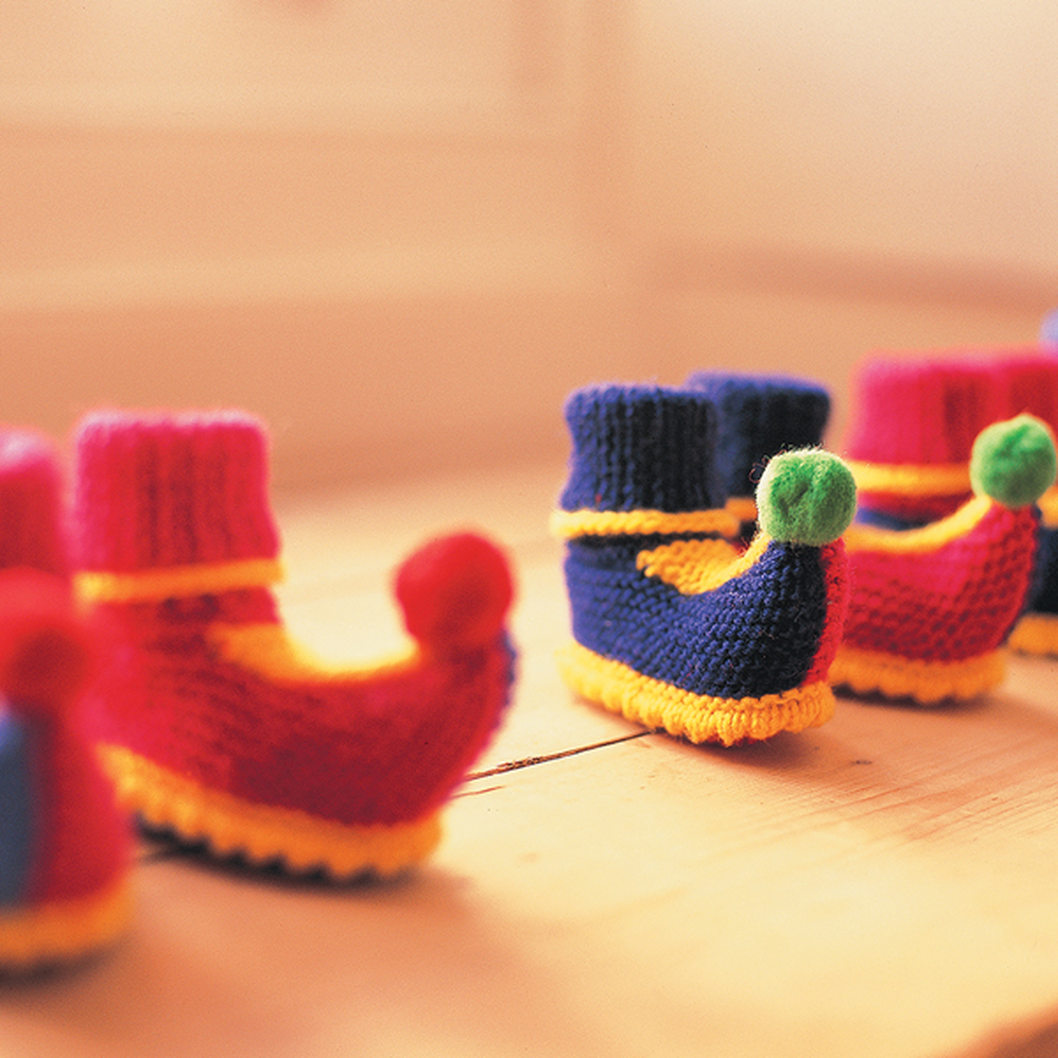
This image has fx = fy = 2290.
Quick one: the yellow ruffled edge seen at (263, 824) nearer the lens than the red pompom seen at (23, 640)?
no

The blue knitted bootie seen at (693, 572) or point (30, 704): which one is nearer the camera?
point (30, 704)

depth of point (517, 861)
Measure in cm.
55.1 centimeters

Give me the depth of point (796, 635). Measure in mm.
591 millimeters

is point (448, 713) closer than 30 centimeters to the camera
no

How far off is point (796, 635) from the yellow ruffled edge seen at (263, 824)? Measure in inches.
5.9 inches

